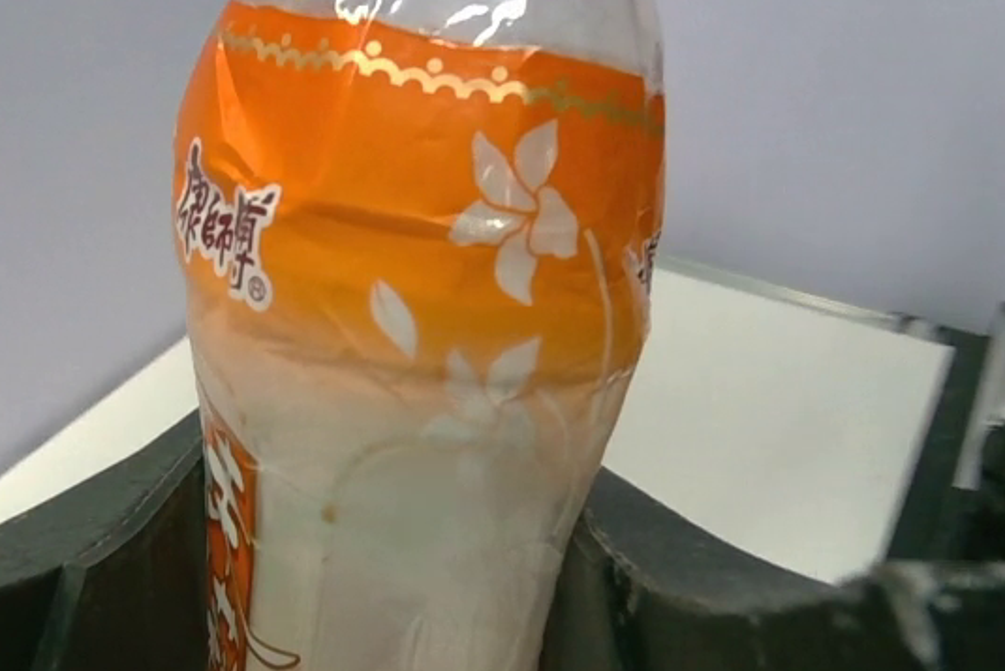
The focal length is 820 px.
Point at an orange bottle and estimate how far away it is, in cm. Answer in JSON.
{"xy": [419, 138], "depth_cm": 6.8}
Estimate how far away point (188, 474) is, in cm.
10.2
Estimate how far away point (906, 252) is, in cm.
81.2
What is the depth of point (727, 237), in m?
0.926
